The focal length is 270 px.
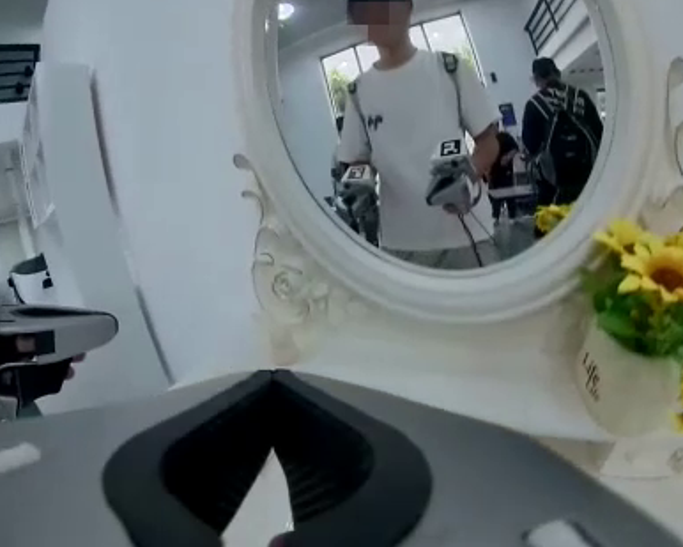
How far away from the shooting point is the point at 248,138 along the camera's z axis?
35.8 centimetres

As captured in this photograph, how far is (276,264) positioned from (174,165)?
1.373ft

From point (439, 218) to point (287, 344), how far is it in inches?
10.79

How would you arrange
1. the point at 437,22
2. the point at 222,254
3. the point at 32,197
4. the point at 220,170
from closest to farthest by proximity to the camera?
the point at 437,22 < the point at 220,170 < the point at 222,254 < the point at 32,197

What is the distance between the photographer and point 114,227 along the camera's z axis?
2.832 feet

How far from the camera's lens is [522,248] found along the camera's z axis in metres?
0.324

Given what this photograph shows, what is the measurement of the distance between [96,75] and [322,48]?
113.8 centimetres

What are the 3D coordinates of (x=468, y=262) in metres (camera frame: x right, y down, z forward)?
(0.170, -0.011, 0.360)

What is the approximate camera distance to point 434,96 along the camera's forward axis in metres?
0.305

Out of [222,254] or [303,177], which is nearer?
[303,177]

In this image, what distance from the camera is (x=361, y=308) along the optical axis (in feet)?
1.337

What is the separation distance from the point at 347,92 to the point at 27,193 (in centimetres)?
205.9

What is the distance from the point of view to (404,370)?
1.167ft

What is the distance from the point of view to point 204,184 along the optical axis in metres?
0.520

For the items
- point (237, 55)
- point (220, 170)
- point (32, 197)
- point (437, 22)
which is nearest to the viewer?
point (437, 22)

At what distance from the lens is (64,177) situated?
64.6 centimetres

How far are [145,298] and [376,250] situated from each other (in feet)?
3.458

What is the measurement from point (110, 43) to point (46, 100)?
14.85 inches

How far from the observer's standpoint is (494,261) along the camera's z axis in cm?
35.0

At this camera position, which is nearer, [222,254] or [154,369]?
[222,254]

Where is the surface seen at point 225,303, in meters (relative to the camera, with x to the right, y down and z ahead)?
(-0.291, 0.083, 0.640)

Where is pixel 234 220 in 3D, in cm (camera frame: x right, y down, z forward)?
(-21.9, -10.8, 51.2)
